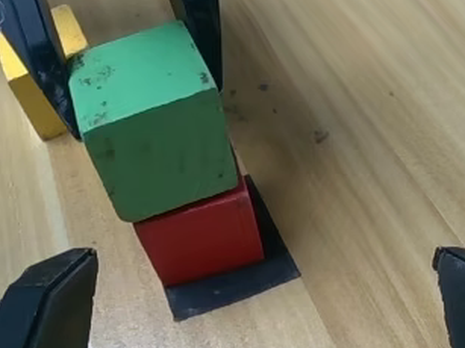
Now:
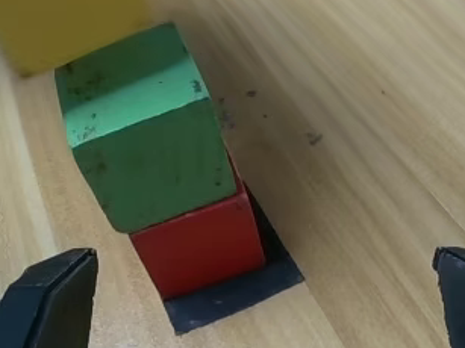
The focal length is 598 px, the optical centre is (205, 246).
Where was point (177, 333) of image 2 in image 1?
[176, 320]
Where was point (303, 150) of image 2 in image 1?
[309, 147]
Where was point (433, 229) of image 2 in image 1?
[428, 233]
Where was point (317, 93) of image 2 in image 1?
[327, 90]
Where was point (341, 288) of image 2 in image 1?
[335, 285]
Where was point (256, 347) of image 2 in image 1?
[250, 337]
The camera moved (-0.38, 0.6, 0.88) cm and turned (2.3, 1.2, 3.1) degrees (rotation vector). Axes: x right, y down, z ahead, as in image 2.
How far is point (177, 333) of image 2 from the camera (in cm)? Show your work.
In image 1: (176, 320)
Lens distortion: small
Corrected for the turn = (176, 320) rotated by (-2.3, -1.2, -3.1) degrees = (168, 346)
Parallax in y = 346 - 333 = 13 px
Pixels from centre = 346 - 246 = 100 px
Depth = (focal length * move down - pixels from centre * move ahead) / parallax = (598 * 0.6 - 100 * 0.88) / 13 = (358.8 - 88) / 13 = 270.8 / 13 = 20.8 cm
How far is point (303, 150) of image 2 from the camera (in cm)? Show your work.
In image 1: (309, 147)
Lens distortion: small
Corrected for the turn = (309, 147) rotated by (-2.3, -1.2, -3.1) degrees = (291, 167)
Parallax in y = 167 - 150 = 17 px
Pixels from centre = 167 - 246 = -79 px
Depth = (focal length * move down - pixels from centre * move ahead) / parallax = (598 * 0.6 - (-79) * 0.88) / 17 = (358.8 - (-69.52)) / 17 = 428.32 / 17 = 25.2 cm
